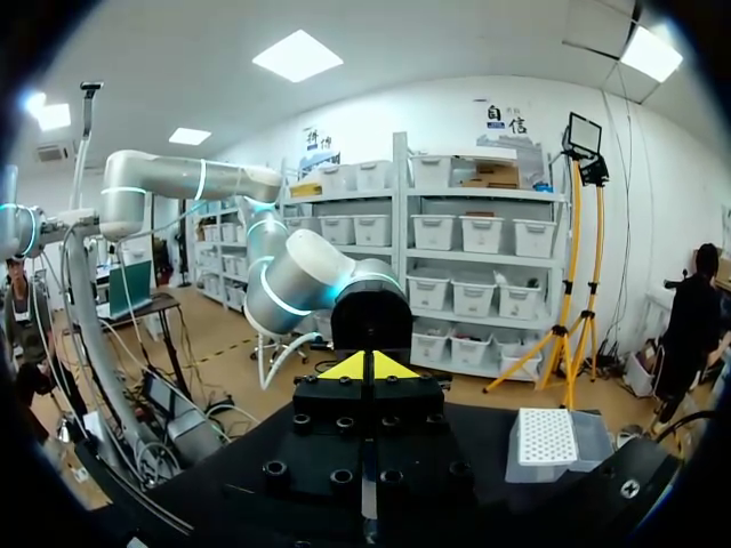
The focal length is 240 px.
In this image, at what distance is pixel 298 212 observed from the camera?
2.550 m

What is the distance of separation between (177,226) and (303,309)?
19.068 ft

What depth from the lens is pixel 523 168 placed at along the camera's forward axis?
157.6cm

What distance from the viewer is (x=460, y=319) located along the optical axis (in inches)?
60.13

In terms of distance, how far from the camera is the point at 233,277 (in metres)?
2.740

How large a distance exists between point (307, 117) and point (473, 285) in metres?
2.660

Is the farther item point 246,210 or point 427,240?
point 427,240

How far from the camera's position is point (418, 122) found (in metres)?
1.931

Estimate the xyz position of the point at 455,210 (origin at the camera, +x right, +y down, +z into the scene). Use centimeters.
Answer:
(69.2, -45.7, 185.0)

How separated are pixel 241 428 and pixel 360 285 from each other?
145.8 centimetres

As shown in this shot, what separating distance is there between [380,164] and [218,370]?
209.8 cm

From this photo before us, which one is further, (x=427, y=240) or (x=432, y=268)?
(x=432, y=268)

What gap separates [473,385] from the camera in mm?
1507

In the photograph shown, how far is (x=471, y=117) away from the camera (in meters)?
1.701

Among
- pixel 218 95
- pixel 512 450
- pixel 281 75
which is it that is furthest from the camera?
pixel 218 95

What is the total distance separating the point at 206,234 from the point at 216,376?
2.486m

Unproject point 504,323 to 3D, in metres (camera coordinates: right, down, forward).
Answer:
(0.894, 0.381, 1.401)

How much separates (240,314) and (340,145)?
2456mm

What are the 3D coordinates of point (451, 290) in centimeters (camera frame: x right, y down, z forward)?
(58.4, 17.2, 165.9)

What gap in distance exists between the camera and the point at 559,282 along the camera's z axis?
1475 mm

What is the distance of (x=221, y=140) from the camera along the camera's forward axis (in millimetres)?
3064

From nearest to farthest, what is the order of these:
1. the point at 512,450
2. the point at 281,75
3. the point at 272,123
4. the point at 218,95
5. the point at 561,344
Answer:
1. the point at 512,450
2. the point at 561,344
3. the point at 281,75
4. the point at 218,95
5. the point at 272,123

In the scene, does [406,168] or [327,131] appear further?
[327,131]
